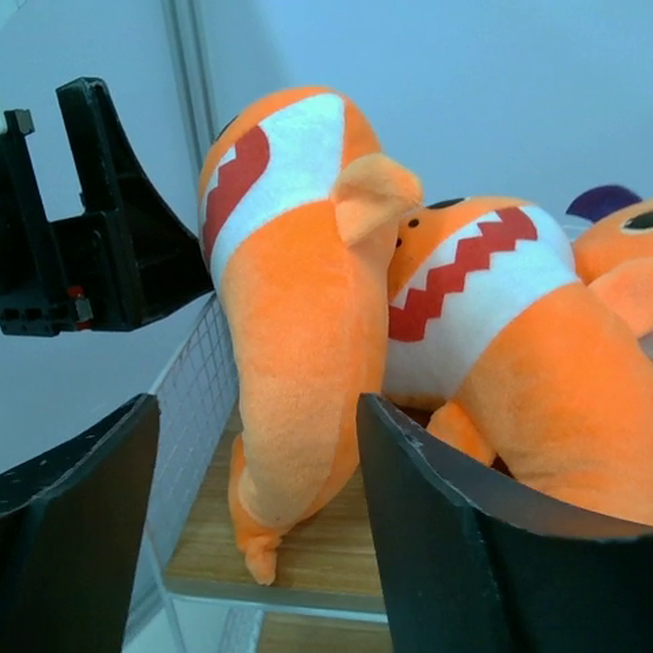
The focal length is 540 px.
How far left or right of the fingertips is the orange shark at <540, 381>? Round it. Reply in plain English. Probably 10 cm right.
what is distance of the orange shark at <540, 381> to the camera
Round it. Reply in plain English. Approximately 19 cm.
